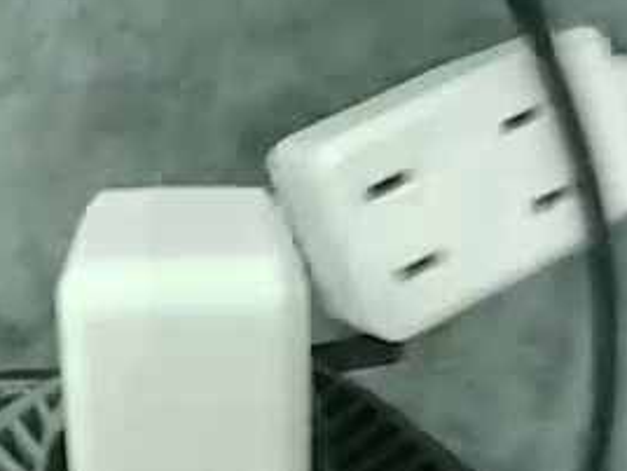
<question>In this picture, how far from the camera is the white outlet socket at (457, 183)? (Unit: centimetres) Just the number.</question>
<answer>14</answer>
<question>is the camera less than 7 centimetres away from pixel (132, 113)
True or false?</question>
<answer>false</answer>
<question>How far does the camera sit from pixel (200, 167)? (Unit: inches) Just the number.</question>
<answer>6</answer>
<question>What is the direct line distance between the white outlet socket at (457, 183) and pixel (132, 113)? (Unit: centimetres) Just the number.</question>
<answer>4</answer>
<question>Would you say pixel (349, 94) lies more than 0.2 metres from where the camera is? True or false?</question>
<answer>false</answer>
